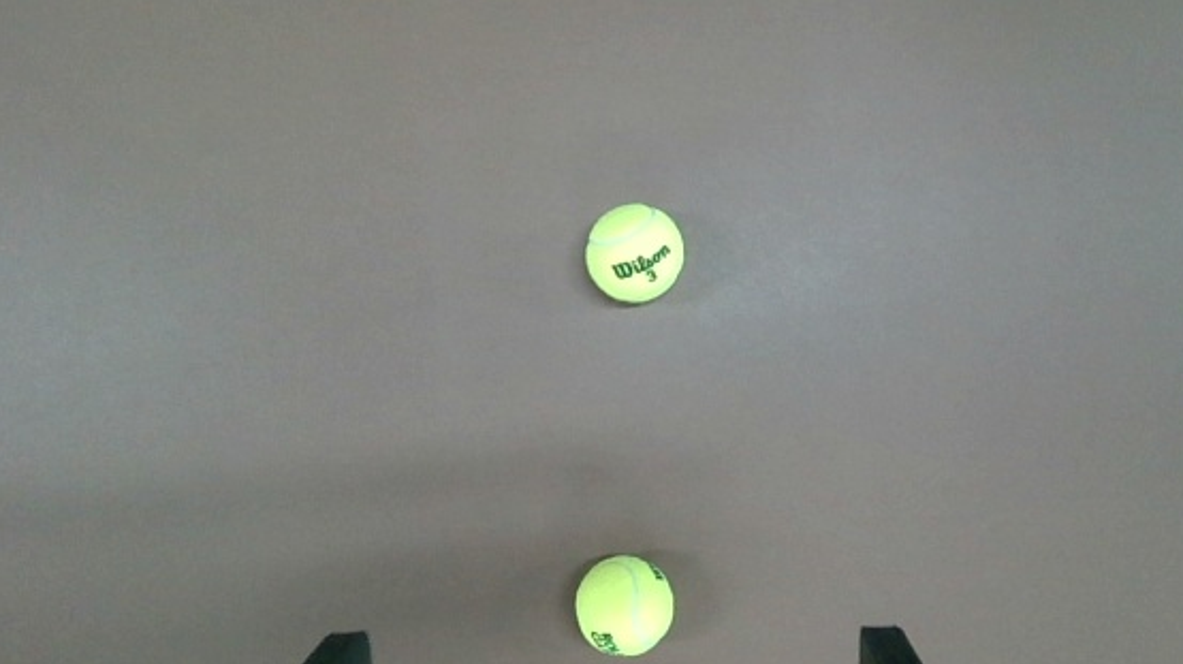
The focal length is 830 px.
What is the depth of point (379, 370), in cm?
60.3
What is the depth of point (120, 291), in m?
0.60
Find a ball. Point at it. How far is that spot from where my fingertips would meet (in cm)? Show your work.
Where the fingertips would meet: at (617, 643), depth: about 16.4 cm
Ball: at (626, 605), depth: about 55.4 cm
Ahead = object depth - fingertip depth = 55.4 - 16.4 = 39.0 cm
Right of the fingertips: about -1.9 cm
Down from the fingertips: about 11.6 cm
Straight-line distance = sqrt(ahead^2 + right^2 + down^2) = sqrt(39.0^2 + (-1.9)^2 + 11.6^2) = 40.7 cm
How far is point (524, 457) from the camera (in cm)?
60.6
